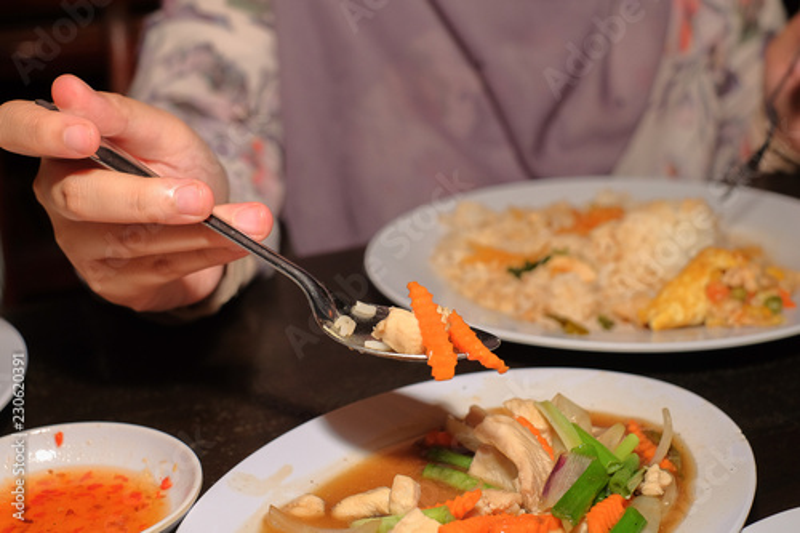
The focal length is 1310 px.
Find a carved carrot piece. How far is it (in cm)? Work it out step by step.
Pixel: (432, 333)
Edges: (415, 282), (448, 378)
Apparent size = sqrt((448 - 415)^2 + (378 - 282)^2) = 102 px
True size ≈ 3.6 cm
Distance = focal length * true size / apparent size = 1310 * 3.6 / 102 = 46.2 cm
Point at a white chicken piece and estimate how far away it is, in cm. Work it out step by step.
Pixel: (519, 455)
Edges: (493, 415), (538, 509)
Apparent size = sqrt((538 - 493)^2 + (509 - 415)^2) = 104 px
True size ≈ 3.6 cm
Distance = focal length * true size / apparent size = 1310 * 3.6 / 104 = 45.3 cm
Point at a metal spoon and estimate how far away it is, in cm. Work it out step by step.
Pixel: (284, 266)
Edges: (37, 103), (463, 356)
Apparent size = sqrt((463 - 37)^2 + (356 - 103)^2) = 495 px
True size ≈ 18.4 cm
Distance = focal length * true size / apparent size = 1310 * 18.4 / 495 = 48.7 cm
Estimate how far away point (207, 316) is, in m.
0.63
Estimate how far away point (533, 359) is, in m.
0.58
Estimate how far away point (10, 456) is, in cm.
48.0
